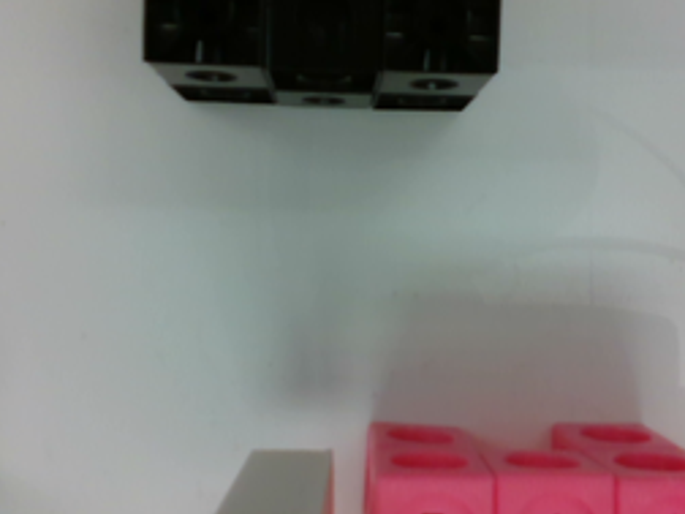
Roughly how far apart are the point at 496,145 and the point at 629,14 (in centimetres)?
3.9

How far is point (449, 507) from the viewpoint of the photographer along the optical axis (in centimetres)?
13.5

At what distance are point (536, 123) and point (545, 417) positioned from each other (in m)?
0.061

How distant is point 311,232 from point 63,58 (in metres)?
0.060

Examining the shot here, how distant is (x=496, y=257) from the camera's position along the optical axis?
6.81 inches

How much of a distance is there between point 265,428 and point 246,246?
0.038 m

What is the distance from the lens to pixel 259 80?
14.7cm

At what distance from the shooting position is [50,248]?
0.172 m

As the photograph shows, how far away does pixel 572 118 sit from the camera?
0.173 meters

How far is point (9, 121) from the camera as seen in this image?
171mm

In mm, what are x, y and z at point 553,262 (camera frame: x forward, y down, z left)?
(173, 1, -44)

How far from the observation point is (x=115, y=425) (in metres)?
0.173

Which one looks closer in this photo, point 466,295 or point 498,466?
point 498,466

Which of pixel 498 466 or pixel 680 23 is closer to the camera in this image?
pixel 498 466

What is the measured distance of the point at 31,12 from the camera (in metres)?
0.171

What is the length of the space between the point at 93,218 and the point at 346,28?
6.9cm

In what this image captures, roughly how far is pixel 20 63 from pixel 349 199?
2.80 inches

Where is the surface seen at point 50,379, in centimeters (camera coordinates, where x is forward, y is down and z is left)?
(17.2, 2.5, 5.9)

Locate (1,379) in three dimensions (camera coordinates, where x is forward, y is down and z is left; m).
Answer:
(0.172, 0.025, 0.069)

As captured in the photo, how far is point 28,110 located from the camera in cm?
17.1
